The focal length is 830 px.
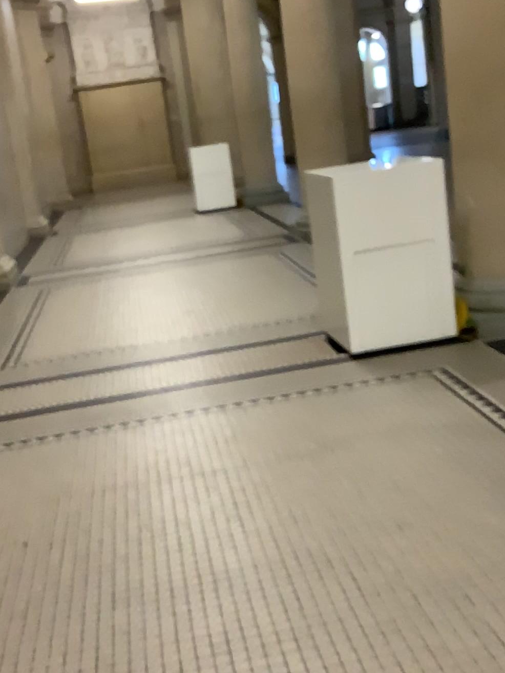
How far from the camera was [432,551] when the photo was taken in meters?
2.56

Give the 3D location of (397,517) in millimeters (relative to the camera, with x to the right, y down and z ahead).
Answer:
(477, 593, 2792)

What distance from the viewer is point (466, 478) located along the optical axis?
3.00 meters

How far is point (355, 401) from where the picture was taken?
3907 millimetres

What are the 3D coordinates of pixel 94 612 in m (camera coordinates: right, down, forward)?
(-0.47, 0.81, 2.46)

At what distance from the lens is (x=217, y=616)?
238 centimetres

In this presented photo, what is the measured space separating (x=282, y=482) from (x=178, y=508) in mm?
405

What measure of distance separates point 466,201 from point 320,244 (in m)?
0.84

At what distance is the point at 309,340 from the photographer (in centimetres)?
486

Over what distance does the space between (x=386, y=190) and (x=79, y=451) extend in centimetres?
206

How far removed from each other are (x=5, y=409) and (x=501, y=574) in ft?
9.30

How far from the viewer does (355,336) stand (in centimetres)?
450

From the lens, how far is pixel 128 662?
2.22m

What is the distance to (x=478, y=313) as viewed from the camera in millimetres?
4730

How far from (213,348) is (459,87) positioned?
2000 mm

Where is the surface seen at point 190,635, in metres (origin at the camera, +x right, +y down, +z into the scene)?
(-0.17, 0.82, 2.30)

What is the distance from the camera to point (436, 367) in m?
4.23
